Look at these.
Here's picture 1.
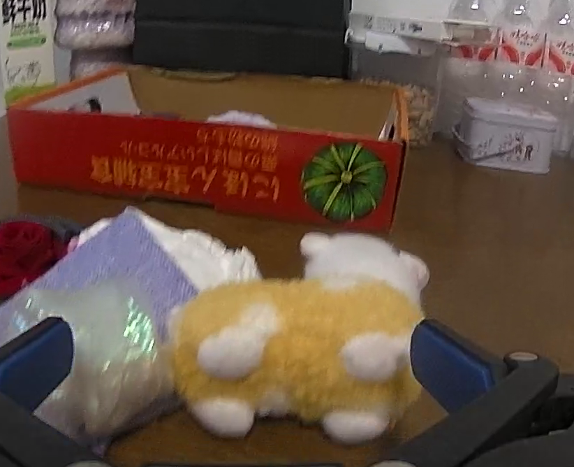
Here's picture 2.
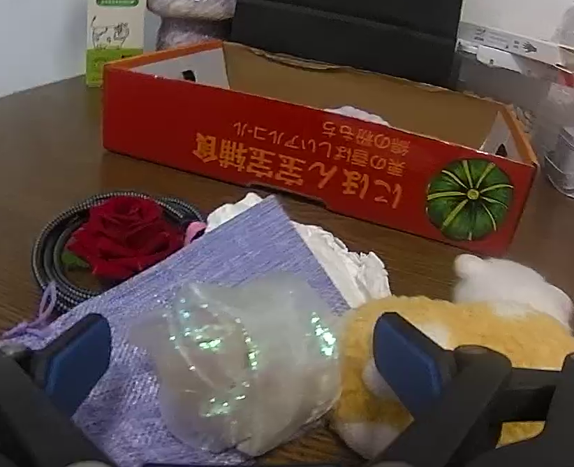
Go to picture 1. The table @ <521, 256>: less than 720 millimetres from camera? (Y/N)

Y

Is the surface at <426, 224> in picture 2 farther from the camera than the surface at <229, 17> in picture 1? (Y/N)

N

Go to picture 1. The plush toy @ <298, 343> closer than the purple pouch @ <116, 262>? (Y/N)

Y

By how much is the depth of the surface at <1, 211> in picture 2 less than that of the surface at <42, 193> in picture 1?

109 millimetres

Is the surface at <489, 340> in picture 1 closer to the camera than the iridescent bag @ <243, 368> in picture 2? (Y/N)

N

